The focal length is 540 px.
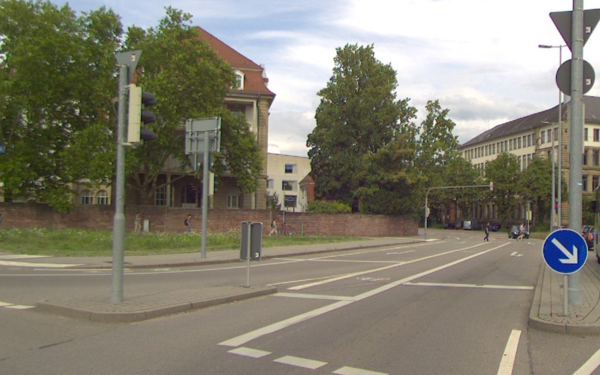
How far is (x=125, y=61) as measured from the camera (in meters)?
8.64

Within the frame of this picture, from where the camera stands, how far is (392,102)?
200ft

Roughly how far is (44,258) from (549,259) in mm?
15145

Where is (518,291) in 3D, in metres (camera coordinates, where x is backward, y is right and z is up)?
(-9.86, 4.15, -1.89)

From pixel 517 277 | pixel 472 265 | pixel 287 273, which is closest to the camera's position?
pixel 517 277

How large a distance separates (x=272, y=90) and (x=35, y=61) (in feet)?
84.4

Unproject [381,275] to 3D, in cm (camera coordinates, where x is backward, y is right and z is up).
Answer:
(-1303, 201, -206)

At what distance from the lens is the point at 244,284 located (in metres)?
10.4

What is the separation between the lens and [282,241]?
29968 mm

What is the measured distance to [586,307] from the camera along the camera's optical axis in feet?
23.5

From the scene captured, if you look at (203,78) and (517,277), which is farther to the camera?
(203,78)

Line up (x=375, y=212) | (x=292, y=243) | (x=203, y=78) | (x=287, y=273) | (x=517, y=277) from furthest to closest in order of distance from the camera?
1. (x=375, y=212)
2. (x=203, y=78)
3. (x=292, y=243)
4. (x=287, y=273)
5. (x=517, y=277)

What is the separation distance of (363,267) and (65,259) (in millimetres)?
9174

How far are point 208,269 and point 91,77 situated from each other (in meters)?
33.9

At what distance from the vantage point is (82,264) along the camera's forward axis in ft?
53.2

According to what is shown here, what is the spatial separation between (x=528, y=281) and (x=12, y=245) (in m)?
16.9

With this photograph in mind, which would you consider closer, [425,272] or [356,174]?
[425,272]

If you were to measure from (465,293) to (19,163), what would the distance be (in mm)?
43576

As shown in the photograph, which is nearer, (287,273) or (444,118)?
(287,273)

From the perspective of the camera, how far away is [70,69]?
43806 millimetres

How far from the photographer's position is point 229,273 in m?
13.5

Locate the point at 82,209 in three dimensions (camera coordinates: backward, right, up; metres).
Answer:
(-48.04, -18.45, -1.83)

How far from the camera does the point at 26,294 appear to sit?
30.5 ft
